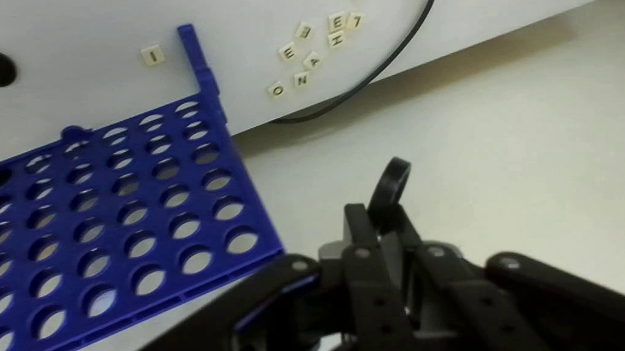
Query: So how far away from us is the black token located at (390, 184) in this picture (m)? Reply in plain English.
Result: The black token located at (390, 184) sits 0.167 m from the camera.
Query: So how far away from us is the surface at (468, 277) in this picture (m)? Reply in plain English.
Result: The surface at (468, 277) sits 0.113 m from the camera.
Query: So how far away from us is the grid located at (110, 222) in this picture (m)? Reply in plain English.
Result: The grid located at (110, 222) sits 0.335 m from the camera.
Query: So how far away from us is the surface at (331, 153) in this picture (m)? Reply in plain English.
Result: The surface at (331, 153) sits 0.595 m from the camera.
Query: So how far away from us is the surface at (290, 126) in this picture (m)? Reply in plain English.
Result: The surface at (290, 126) sits 0.627 m from the camera.
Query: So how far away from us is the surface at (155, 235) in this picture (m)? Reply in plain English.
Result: The surface at (155, 235) sits 0.324 m from the camera.
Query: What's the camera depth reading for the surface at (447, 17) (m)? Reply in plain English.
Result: The image puts the surface at (447, 17) at a depth of 0.560 m.
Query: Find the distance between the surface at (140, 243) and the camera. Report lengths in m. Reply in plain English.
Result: The surface at (140, 243) appears at a camera distance of 0.333 m.
